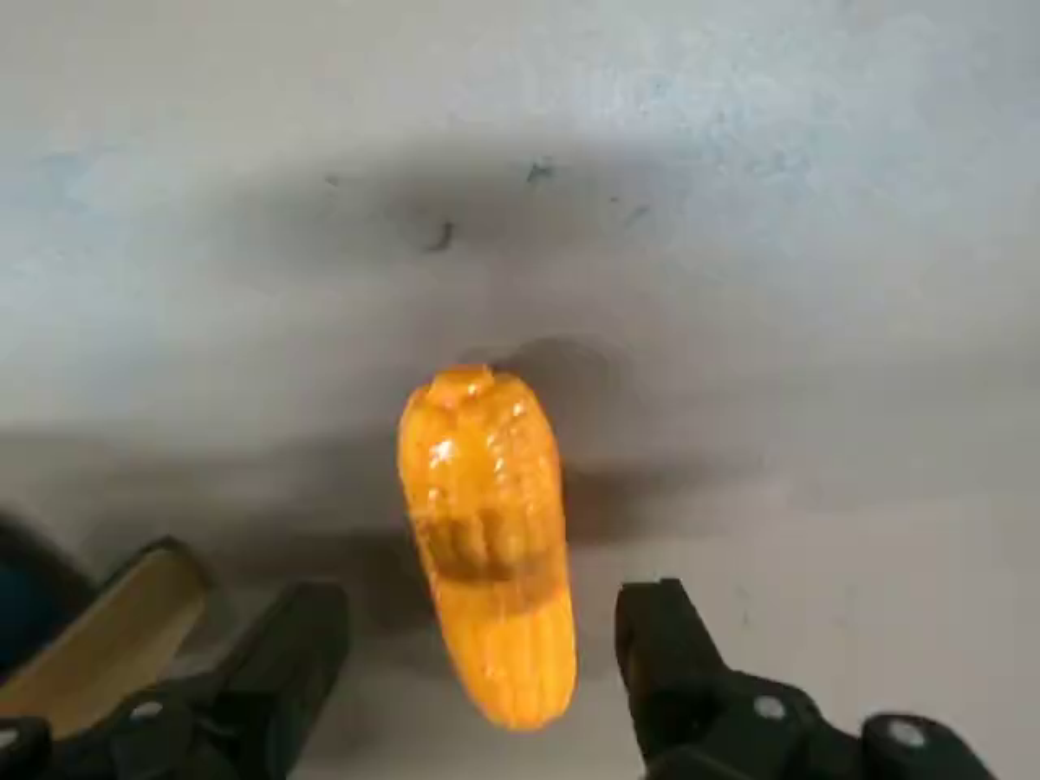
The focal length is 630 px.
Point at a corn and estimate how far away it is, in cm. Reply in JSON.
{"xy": [478, 462], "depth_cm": 16.7}
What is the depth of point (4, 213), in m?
0.20
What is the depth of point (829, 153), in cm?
17.3
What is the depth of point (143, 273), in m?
0.20
